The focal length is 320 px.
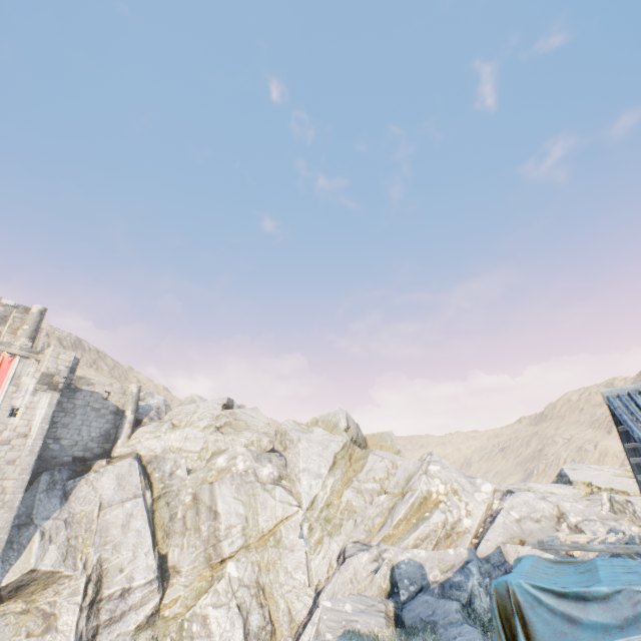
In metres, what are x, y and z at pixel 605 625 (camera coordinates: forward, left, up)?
(5.05, -4.49, -4.81)

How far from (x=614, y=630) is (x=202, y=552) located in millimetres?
23208

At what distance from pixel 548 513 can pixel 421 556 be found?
7.73 meters

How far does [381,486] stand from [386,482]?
543mm

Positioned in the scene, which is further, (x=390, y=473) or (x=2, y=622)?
(x=390, y=473)

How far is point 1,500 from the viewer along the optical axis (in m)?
18.3

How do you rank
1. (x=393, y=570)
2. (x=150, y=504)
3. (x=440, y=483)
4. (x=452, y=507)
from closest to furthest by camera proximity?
(x=393, y=570) → (x=452, y=507) → (x=440, y=483) → (x=150, y=504)

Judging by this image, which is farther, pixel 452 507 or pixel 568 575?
pixel 452 507

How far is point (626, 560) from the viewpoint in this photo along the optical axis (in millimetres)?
6934

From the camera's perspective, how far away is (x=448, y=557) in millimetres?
15844

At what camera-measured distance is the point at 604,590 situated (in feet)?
17.1

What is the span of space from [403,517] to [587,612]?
15796 mm

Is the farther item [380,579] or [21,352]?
[21,352]

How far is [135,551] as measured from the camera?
20.9 m

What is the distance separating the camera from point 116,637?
17.9 m

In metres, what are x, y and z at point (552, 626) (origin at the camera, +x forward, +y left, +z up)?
(5.38, -3.89, -5.13)

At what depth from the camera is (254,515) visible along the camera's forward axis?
74.1 feet

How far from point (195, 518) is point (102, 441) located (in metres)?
10.1

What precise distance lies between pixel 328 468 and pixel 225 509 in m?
7.98

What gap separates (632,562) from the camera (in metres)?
6.71

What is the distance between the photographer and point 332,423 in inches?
1203

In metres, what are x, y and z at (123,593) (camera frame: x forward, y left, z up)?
(19.27, 11.83, -16.41)

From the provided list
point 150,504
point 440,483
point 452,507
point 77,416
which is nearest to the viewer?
point 452,507
